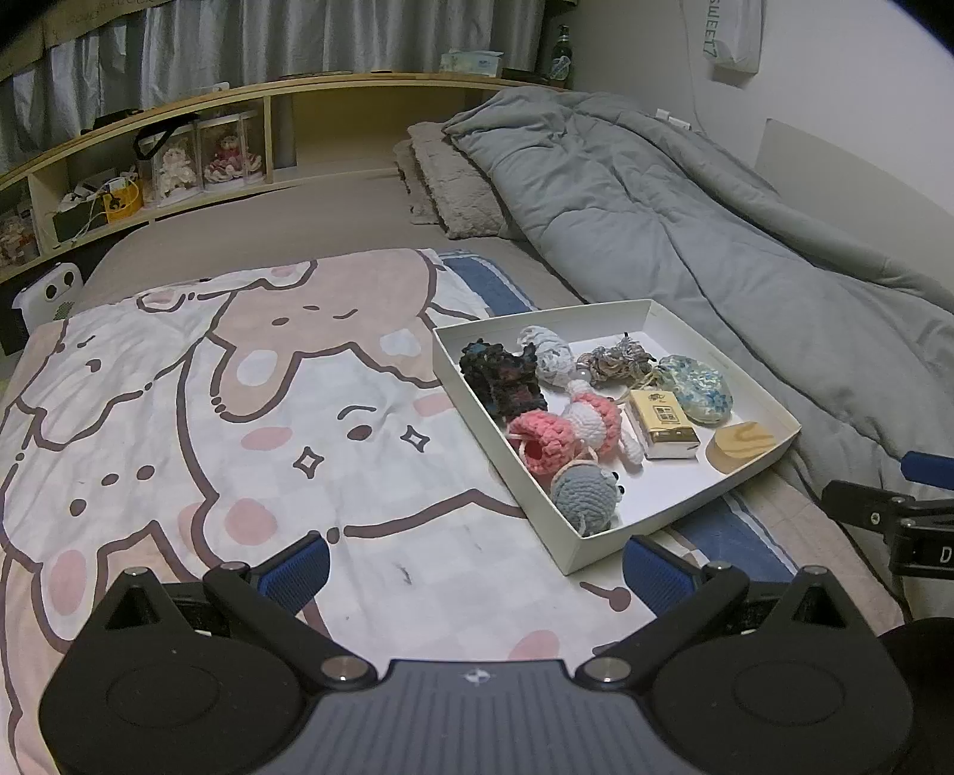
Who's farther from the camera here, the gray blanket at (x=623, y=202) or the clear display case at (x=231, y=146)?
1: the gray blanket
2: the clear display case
2
